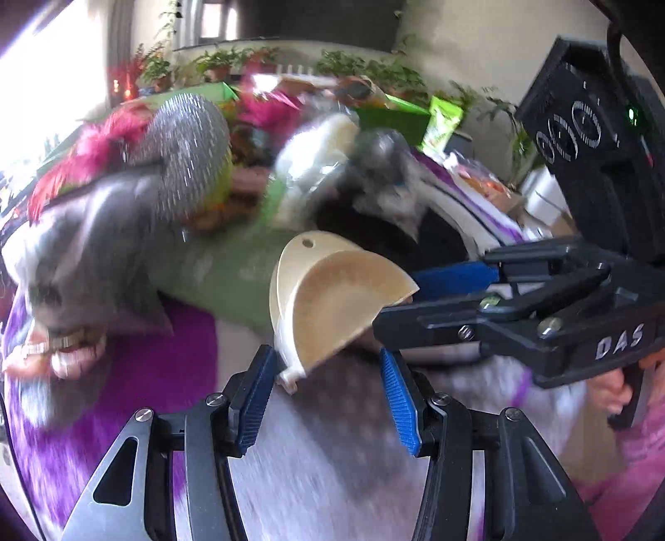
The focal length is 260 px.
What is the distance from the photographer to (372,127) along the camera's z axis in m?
0.281

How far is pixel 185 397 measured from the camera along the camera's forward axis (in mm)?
101

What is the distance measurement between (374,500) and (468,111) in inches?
65.40

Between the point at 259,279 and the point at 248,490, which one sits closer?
the point at 248,490

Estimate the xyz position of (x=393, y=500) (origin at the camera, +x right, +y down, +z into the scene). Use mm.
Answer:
(28, 99, 85)

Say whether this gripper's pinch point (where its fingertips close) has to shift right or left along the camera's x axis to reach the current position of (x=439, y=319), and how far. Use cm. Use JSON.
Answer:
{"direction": "right", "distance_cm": 4.2}

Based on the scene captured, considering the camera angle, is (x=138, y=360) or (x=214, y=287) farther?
(x=214, y=287)

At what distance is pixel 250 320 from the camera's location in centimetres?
13.3

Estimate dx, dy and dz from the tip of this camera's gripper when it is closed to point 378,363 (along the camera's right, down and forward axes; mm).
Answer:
(25, 7, 0)

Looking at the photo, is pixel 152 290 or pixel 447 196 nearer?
pixel 152 290

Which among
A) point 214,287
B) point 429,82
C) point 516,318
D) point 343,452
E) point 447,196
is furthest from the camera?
point 429,82

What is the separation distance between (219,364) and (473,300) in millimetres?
118

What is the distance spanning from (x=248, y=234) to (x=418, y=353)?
131 mm

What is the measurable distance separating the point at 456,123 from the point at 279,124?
631 mm

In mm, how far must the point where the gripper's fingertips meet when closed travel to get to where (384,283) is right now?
45

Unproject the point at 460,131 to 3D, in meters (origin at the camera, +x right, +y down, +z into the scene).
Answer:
(0.742, -0.885, 1.152)

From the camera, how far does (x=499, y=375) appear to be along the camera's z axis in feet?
0.436

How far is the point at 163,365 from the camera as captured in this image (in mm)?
108

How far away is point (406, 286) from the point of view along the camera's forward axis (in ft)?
0.440

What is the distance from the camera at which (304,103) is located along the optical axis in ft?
0.600

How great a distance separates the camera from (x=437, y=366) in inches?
5.24

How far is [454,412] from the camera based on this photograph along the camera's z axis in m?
0.066

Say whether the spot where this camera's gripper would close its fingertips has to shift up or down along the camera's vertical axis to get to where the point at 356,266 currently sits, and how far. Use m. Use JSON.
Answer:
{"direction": "up", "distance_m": 0.044}

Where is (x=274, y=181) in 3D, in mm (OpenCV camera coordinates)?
(-37, -67, 156)

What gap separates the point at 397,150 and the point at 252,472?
0.249 m

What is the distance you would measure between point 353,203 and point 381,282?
103mm

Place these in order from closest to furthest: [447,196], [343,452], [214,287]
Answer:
[343,452], [214,287], [447,196]
